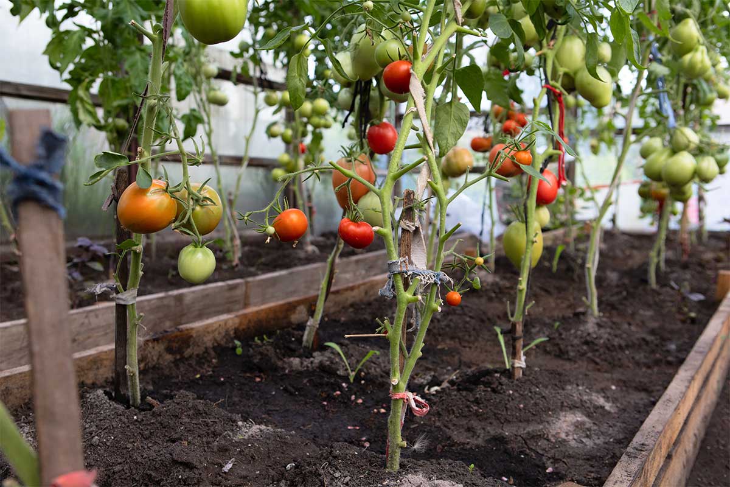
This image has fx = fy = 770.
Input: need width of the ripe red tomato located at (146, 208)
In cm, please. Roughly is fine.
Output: 7 centimetres
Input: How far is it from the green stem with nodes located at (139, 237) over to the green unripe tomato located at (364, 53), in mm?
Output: 377 millimetres
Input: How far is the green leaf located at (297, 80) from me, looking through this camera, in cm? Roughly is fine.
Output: 97 centimetres
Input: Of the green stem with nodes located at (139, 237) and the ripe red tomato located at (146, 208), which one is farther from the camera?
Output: The green stem with nodes
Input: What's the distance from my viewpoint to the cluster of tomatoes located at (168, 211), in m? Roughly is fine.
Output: 0.88 metres
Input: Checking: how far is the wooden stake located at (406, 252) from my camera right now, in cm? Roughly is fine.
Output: 96 centimetres
